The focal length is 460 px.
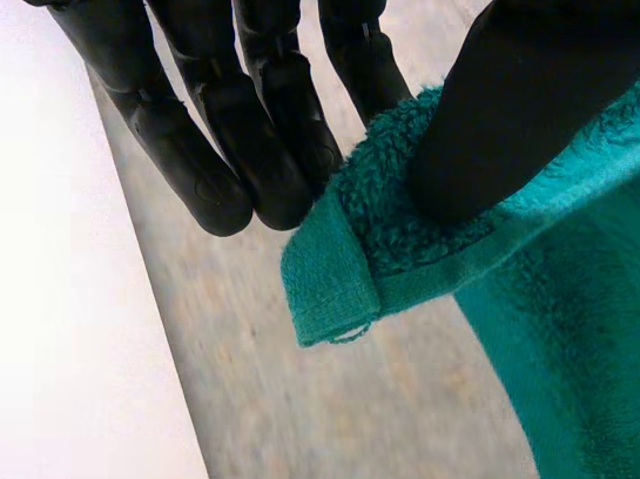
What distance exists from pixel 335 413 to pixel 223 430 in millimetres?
153

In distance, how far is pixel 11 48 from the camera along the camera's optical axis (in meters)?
0.651

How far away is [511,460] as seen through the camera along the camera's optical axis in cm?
48.9

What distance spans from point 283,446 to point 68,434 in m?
0.234

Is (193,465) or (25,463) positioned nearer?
(25,463)

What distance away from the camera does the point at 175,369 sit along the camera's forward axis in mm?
641

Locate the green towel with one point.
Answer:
[521, 302]

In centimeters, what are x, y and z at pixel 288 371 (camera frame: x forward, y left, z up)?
(57.7, 3.9, -16.5)

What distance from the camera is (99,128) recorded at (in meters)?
0.746

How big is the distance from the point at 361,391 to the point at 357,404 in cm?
1.5

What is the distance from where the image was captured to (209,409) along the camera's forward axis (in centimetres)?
60.5

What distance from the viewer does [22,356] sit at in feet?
1.543

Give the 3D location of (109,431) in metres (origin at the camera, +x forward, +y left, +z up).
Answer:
(0.514, 0.232, -0.212)

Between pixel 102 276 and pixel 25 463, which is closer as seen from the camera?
pixel 25 463

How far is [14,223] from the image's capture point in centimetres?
53.3

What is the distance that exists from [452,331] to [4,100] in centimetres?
63.3

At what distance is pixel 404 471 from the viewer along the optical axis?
0.512m
